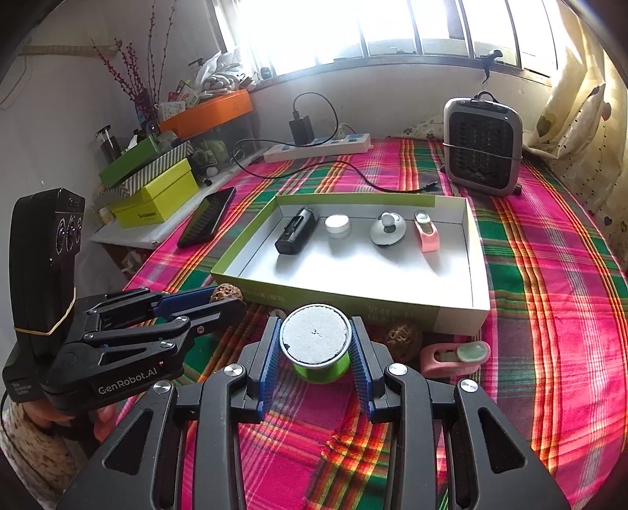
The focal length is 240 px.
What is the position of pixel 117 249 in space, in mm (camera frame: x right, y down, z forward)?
(-837, -59, 791)

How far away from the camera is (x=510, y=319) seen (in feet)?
0.478

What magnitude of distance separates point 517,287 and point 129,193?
642 mm

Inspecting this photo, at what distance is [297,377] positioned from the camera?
166 millimetres

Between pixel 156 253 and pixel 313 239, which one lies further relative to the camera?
pixel 156 253

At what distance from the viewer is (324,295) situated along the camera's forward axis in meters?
0.174

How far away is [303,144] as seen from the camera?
517 mm

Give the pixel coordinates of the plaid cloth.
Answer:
[550,314]

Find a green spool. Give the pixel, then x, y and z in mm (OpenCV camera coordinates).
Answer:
(316, 344), at (2, 36, 103)

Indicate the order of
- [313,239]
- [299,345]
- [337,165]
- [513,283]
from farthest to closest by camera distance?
[337,165] → [313,239] → [513,283] → [299,345]

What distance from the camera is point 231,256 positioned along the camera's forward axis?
246 millimetres

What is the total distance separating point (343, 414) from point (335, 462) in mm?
35

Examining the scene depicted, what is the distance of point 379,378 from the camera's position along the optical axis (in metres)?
0.073

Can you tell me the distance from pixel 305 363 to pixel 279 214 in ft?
0.834

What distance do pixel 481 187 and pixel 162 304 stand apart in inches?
15.40

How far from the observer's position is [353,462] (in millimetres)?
111

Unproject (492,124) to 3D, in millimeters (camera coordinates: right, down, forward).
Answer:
(226, -174, 201)

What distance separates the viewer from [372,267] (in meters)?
0.227
